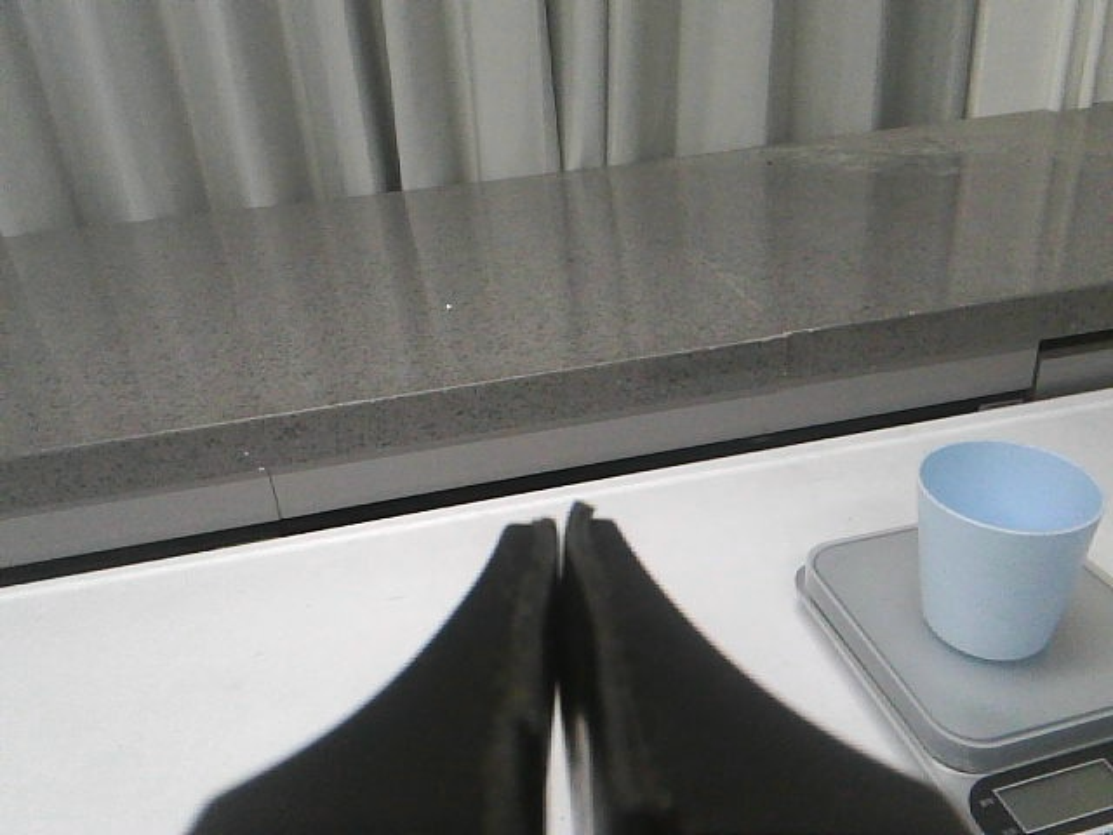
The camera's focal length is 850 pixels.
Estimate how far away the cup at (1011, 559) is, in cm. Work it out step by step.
True size ~ 10.2 cm
Edges: (1011, 442), (1011, 661)
Size in the image = 661 - 442 = 219 px
Distance = focal length * true size / size in the image = 850 * 10.2 / 219 = 39.6 cm
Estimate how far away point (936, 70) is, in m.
1.220
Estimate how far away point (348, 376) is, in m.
0.612
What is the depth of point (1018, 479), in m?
0.416
